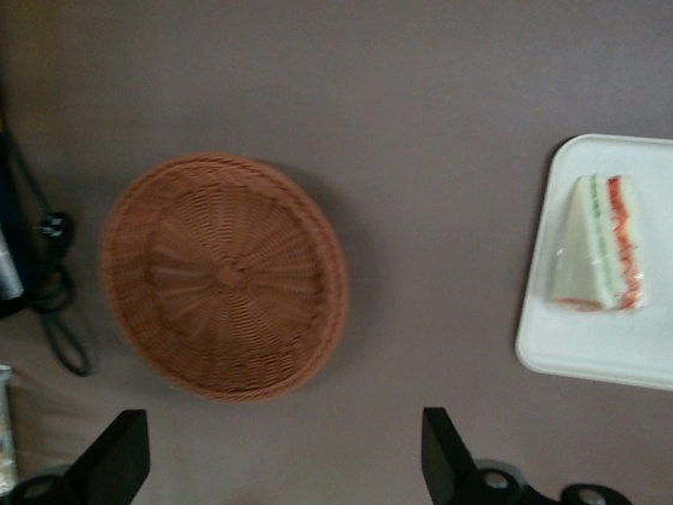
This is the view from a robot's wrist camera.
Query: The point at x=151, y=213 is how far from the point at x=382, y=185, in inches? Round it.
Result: 11 inches
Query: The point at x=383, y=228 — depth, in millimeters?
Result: 532 millimeters
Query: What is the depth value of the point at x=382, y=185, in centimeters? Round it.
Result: 52 centimeters
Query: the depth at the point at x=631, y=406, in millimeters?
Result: 537 millimeters
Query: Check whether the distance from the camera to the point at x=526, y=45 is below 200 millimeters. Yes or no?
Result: no
